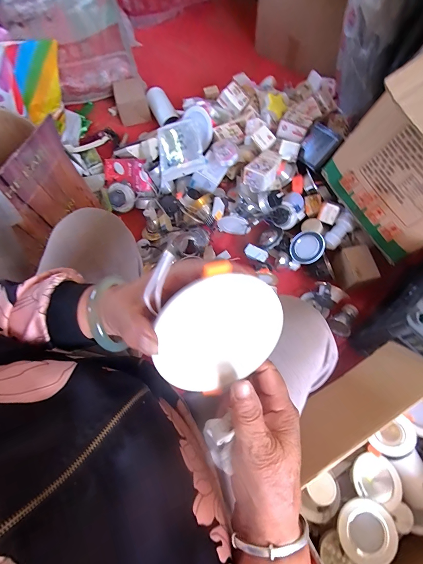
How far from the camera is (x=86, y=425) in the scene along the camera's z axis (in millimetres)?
220

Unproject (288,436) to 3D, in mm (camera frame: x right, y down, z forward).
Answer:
(60, 119, 222)

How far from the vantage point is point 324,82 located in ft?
3.359

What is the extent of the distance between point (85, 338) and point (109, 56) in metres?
1.160

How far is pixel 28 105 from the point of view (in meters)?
1.071

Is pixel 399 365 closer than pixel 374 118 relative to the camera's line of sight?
Yes

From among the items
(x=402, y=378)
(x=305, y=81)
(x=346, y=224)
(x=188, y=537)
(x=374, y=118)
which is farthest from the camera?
(x=305, y=81)

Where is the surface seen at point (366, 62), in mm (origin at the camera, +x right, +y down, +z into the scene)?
(456, -644, 845)

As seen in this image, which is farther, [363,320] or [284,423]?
[363,320]

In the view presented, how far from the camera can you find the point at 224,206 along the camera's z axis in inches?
34.84

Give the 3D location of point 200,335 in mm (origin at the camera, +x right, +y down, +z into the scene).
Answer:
(-9, 40, 217)

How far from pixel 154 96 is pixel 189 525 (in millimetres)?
1159

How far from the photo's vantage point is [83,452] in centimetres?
20.8

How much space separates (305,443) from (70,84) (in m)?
1.362

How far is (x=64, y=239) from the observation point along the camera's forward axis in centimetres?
45.0

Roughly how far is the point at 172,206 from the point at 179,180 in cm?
11.8

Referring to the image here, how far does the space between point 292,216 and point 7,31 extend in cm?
129.3

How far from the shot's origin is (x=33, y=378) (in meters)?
0.235

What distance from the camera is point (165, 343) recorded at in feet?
0.668

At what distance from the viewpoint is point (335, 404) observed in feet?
1.864

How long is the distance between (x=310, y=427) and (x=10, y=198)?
72.4cm

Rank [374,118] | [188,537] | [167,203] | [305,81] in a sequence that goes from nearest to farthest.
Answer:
[188,537], [374,118], [167,203], [305,81]
